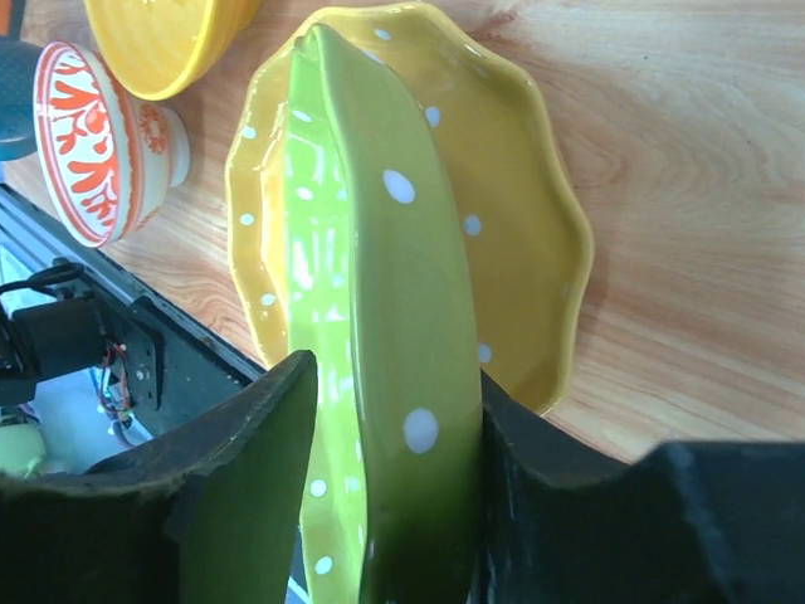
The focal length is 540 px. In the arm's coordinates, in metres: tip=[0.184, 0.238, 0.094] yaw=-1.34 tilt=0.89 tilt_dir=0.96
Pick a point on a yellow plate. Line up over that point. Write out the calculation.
Yellow plate: pixel (528, 238)
Going straight down, the gripper lands at: (509, 309)
Gap right in the image ≈ 0.006 m
Gap up in the image ≈ 0.027 m
Image right, in the arm's axes = (cos(yaw), sin(yaw)) = (cos(-1.34), sin(-1.34)) = (0.229, -0.973)
Image up, in the arm's axes = (-sin(yaw), cos(yaw)) = (0.973, 0.229)
Move = gap right × image right + gap up × image up = 0.006 × (0.229, -0.973) + 0.027 × (0.973, 0.229) = (0.028, 0.000) m
Target = tip + move = (0.184, 0.238) + (0.028, 0.000) = (0.212, 0.238) m
Length of the move = √(0.028² + 0.000²) = 0.028 m
Lined up before the move (within 0.02 m)? 0.028 ≥ 0.02, so no
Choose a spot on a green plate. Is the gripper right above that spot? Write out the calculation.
Green plate: pixel (380, 313)
Going straight down, the gripper lands at: (509, 309)
Gap right in the image ≈ 0.030 m (as if seen from straight overhead; perspective puts the point's pixel left of the landing spot)
Gap up in the image ≈ 0.027 m
Image right, in the arm's axes = (cos(yaw), sin(yaw)) = (cos(-1.34), sin(-1.34)) = (0.229, -0.973)
Image up, in the arm's axes = (-sin(yaw), cos(yaw)) = (0.973, 0.229)
Move = gap right × image right + gap up × image up = 0.030 × (0.229, -0.973) + 0.027 × (0.973, 0.229) = (0.033, -0.023) m
Target = tip + move = (0.184, 0.238) + (0.033, -0.023) = (0.217, 0.215) m
Length of the move = √(0.033² + (-0.023)²) = 0.040 m
Lined up (within 0.02 m)? 0.040 ≥ 0.02, so no
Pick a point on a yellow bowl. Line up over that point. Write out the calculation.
Yellow bowl: pixel (162, 38)
Going straight down, the gripper lands at: (509, 309)
Gap right in the image ≈ -0.189 m
Gap up in the image ≈ 0.116 m
Image right, in the arm's axes = (cos(yaw), sin(yaw)) = (cos(-1.34), sin(-1.34)) = (0.229, -0.973)
Image up, in the arm's axes = (-sin(yaw), cos(yaw)) = (0.973, 0.229)
Move = gap right × image right + gap up × image up = -0.189 × (0.229, -0.973) + 0.116 × (0.973, 0.229) = (0.070, 0.210) m
Target = tip + move = (0.184, 0.238) + (0.070, 0.210) = (0.254, 0.448) m
Length of the move = √(0.070² + 0.210²) = 0.221 m
Lined up before the move (within 0.02 m)? 0.221 ≥ 0.02, so no
